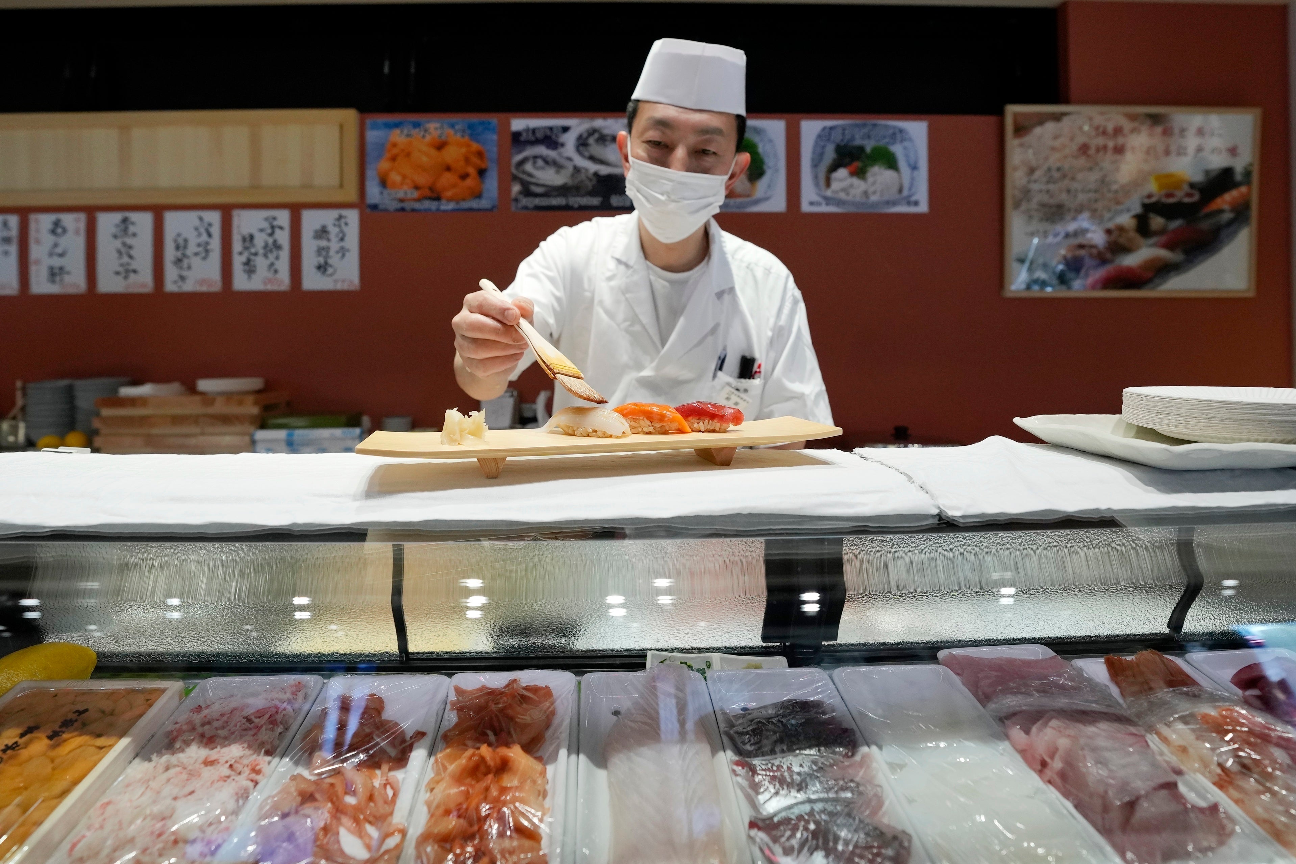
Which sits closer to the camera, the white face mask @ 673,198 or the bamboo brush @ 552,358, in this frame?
Going with the bamboo brush.
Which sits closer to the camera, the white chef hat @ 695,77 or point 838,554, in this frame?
Going with point 838,554.
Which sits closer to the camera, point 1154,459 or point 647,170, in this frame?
Going with point 1154,459.
